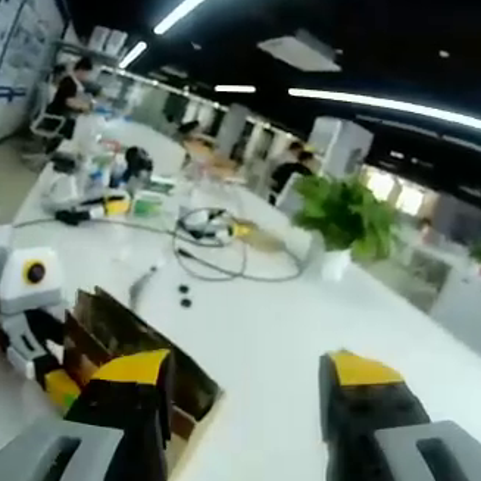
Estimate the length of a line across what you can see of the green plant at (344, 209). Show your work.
True size ≈ 20.2 cm
Edges: (341, 249), (347, 180)
Apparent size = √((347 - 341)² + (249 - 180)²) = 69 px
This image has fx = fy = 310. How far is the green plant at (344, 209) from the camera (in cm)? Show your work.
Distance from the camera = focal length × true size / apparent size = 310 × 20.2 / 69 = 90.8 cm
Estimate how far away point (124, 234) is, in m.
0.713
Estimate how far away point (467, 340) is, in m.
0.832
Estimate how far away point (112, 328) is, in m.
0.183
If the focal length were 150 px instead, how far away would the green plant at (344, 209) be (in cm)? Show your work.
Distance from the camera = focal length × true size / apparent size = 150 × 20.2 / 69 = 43.9 cm
